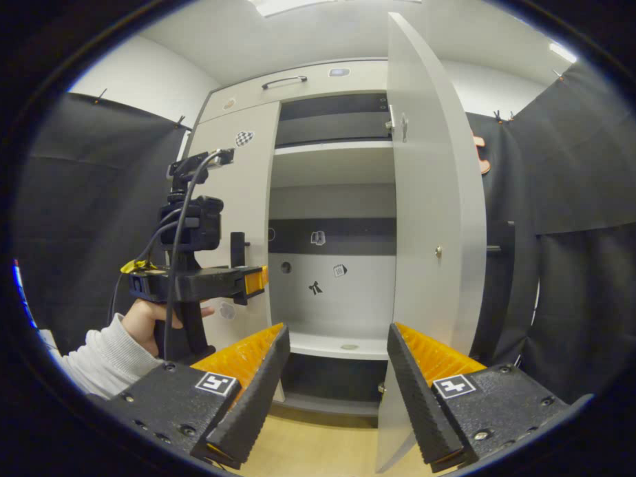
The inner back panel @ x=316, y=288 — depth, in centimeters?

I'd say 70.9cm.

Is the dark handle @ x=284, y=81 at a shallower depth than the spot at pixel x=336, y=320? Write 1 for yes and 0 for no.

1

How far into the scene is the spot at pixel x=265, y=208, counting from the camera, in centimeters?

I'd say 40.1cm.

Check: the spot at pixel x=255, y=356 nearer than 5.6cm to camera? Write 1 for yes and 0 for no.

0

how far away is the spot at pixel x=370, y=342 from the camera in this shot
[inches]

19.1in from the camera.

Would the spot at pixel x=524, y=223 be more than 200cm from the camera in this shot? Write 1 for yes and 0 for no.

0

